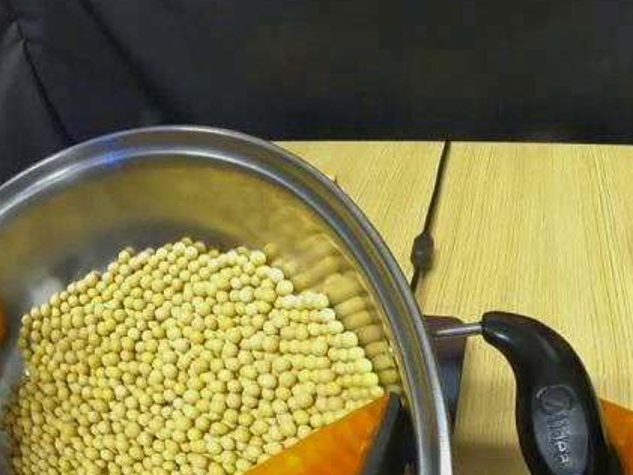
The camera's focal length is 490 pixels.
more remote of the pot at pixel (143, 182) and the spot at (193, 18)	spot at (193, 18)
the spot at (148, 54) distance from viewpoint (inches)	26
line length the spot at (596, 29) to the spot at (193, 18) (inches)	21
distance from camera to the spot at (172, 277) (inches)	10
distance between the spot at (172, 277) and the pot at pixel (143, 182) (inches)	2
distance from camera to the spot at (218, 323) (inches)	9
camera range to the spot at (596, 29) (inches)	18
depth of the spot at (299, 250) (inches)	8
